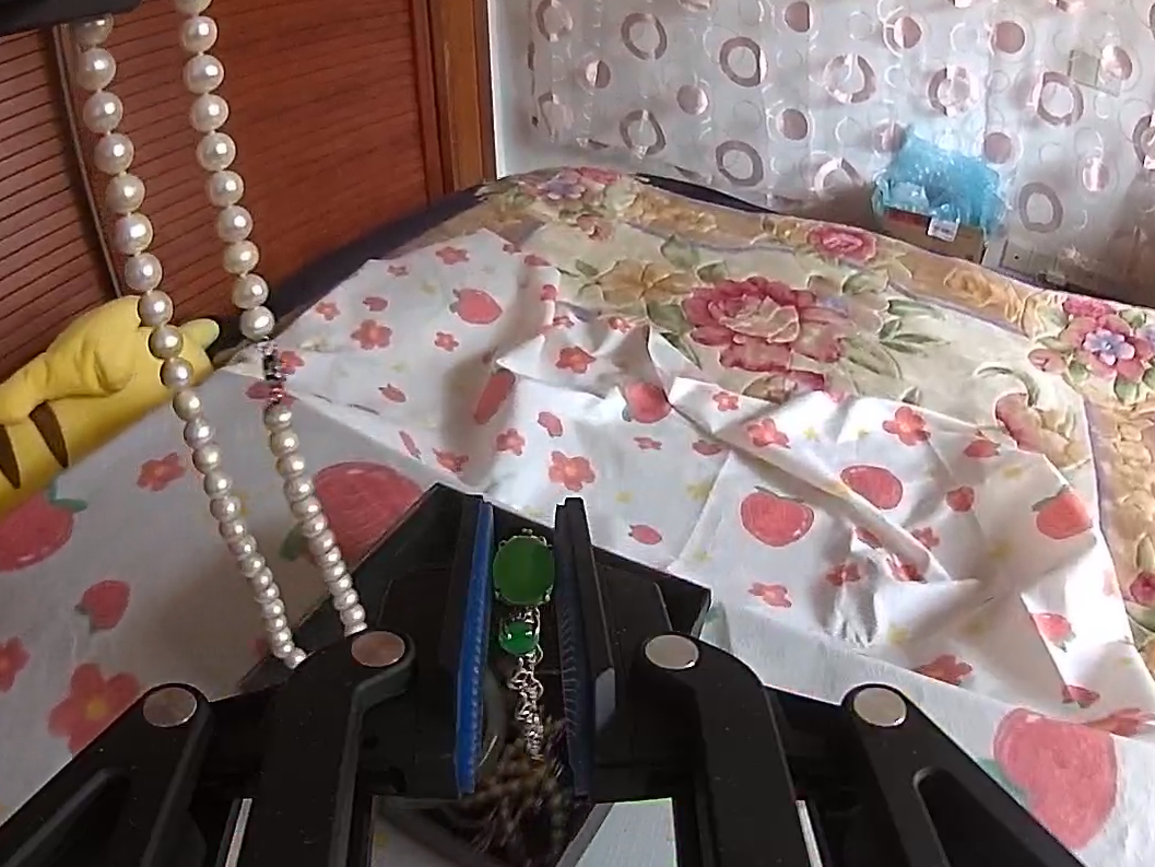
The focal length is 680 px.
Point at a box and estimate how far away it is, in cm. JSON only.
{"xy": [517, 831], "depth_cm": 18.6}
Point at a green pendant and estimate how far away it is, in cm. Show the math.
Pixel: (522, 571)
Edges: (523, 532), (523, 607)
Size in pixels = 607 - 532 = 75 px
Actual size: about 1.3 cm
Distance from the camera = focal length * actual size / size in pixels = 680 * 1.3 / 75 = 11.8 cm
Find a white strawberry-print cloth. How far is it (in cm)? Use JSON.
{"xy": [856, 514], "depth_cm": 63.8}
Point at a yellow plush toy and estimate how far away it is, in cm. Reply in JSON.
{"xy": [58, 405], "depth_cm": 57.4}
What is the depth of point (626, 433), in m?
0.79
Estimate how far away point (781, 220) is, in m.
1.27
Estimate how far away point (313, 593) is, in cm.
30.7
